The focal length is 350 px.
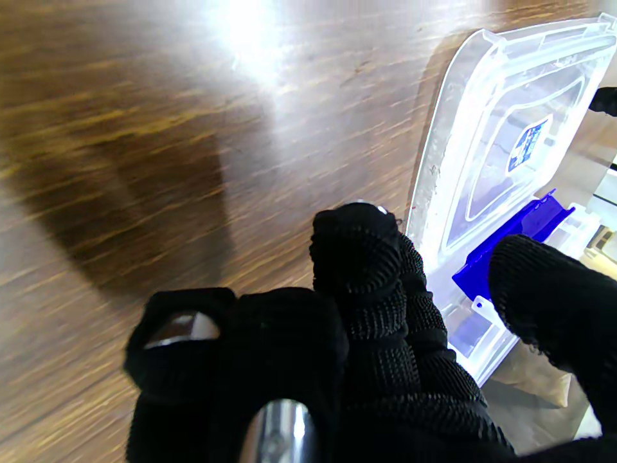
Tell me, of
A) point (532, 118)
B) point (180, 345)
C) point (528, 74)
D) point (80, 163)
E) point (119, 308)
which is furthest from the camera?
point (532, 118)

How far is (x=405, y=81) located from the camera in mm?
133

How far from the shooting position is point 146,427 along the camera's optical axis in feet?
0.218

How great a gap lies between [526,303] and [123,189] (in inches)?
3.78

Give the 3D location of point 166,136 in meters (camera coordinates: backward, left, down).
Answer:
(-0.087, 0.034, -0.023)

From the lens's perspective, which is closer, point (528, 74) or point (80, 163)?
point (80, 163)

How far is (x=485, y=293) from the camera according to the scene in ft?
0.741

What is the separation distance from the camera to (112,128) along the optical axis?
79 mm

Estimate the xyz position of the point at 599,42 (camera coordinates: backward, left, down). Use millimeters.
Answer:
(-226, -205, -134)

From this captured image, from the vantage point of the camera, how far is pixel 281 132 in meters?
0.107

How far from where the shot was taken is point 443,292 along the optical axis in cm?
24.7

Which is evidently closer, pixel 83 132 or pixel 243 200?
pixel 83 132

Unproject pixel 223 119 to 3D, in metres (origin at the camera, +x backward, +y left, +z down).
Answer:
(-0.094, 0.022, -0.029)

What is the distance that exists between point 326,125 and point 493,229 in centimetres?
20.2

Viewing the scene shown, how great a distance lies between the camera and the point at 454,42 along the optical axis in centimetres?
13.9

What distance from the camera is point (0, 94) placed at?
65 millimetres

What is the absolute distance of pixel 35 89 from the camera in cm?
6.8

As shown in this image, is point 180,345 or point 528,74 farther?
point 528,74

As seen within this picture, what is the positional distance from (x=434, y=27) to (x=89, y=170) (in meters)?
0.123

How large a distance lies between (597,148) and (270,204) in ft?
1.889

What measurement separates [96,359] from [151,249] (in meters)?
0.038

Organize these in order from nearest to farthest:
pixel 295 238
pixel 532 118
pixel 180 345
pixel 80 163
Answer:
pixel 180 345, pixel 80 163, pixel 295 238, pixel 532 118

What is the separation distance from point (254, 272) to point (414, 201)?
9.8 centimetres
